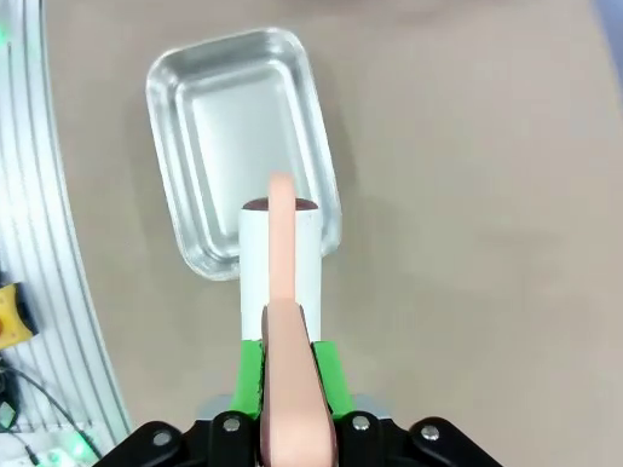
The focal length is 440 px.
Distance of the steel pan near x=214, y=121 from the lens?
Answer: The range from the camera to the steel pan near x=214, y=121 is 0.375 m.
Distance of the roller handle near x=287, y=278 from the lens?
Answer: The range from the camera to the roller handle near x=287, y=278 is 0.180 m.
Distance of the point at x=482, y=149 from the lens?
Answer: The range from the camera to the point at x=482, y=149 is 0.385 m.
Distance of the point at x=39, y=240 from the lens?
Answer: The range from the camera to the point at x=39, y=240 is 0.517 m.
